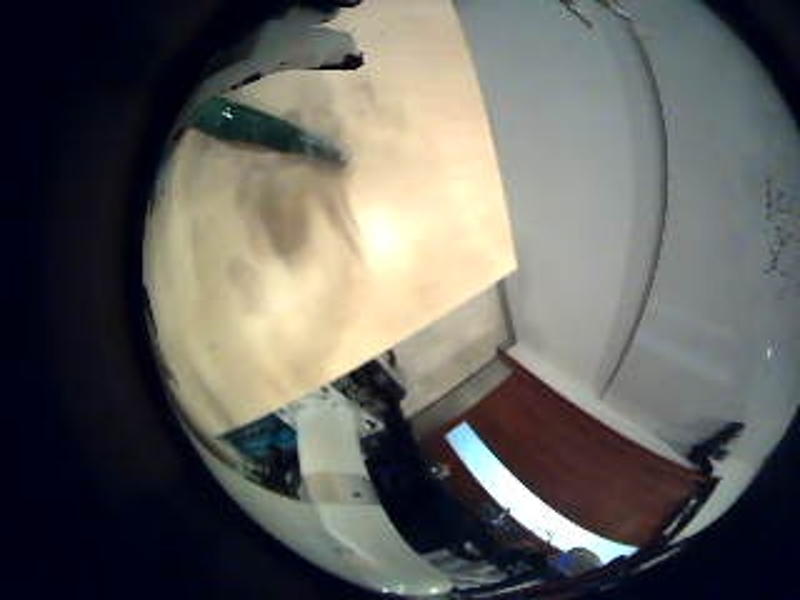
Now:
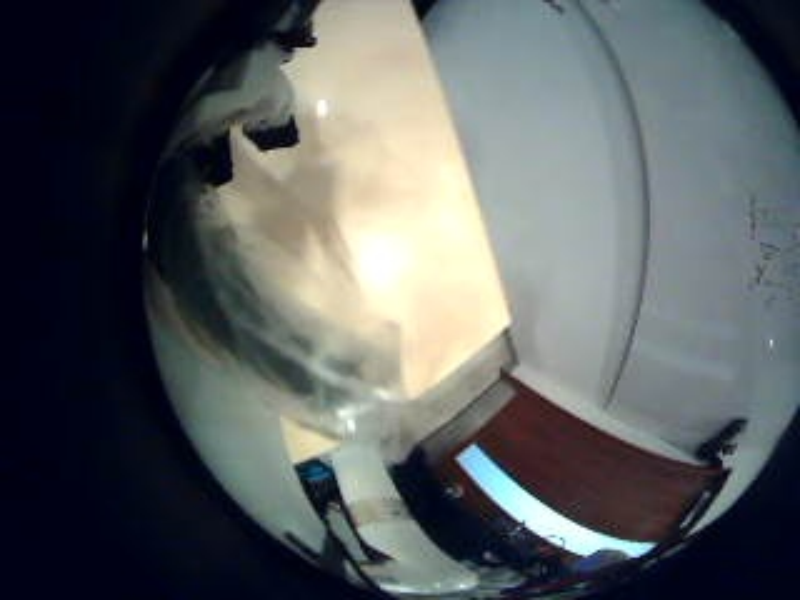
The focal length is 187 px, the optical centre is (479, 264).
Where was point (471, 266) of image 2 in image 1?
[477, 186]
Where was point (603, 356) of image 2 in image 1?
[607, 341]
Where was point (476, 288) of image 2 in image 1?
[481, 215]
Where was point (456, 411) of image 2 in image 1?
[450, 386]
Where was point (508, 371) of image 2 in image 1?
[505, 349]
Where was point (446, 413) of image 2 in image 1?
[440, 387]
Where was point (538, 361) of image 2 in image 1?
[538, 342]
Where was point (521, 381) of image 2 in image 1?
[518, 361]
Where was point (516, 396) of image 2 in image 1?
[512, 376]
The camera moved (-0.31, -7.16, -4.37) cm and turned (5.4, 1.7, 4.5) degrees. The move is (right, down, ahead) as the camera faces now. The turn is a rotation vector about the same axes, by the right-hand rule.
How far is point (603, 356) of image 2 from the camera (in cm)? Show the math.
Match in image 1: (607, 341)
Lens distortion: too large to triangulate
Estimated depth ≈ 73.3 cm
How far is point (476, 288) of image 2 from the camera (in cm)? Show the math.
Match in image 1: (481, 215)
Lens distortion: small
Without the rotation = (481, 215) rotated by (-5.4, -1.7, -4.5) degrees = (472, 234)
Parallax in y = 234 − 288 = -54 px
Pixels from centre = 234 − 264 = -30 px
Depth = (focal length × move down − pixels from centre × move ahead) ÷ parallax = (187 × (-7.16) − (-30) × (-4.37)) ÷ (-54) = (-1338.92 − 131.1) ÷ (-54) = -1470.02 ÷ (-54) = 27.2 cm
